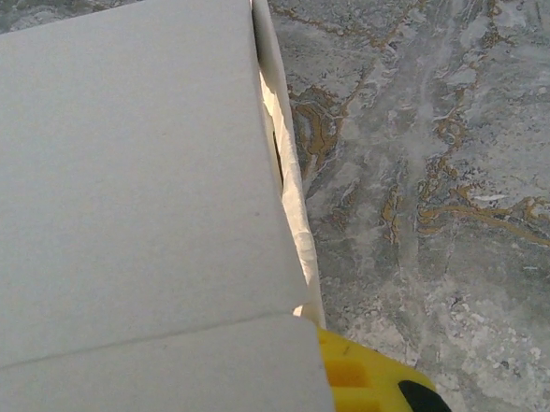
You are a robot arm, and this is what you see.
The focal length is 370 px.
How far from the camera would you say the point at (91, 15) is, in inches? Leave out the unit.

6.4

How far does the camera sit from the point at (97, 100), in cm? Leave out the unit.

13.9

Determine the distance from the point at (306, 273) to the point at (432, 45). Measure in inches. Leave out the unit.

4.2

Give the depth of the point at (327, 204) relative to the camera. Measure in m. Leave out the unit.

0.133

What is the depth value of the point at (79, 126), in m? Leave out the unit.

0.136

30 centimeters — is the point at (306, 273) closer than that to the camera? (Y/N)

Y

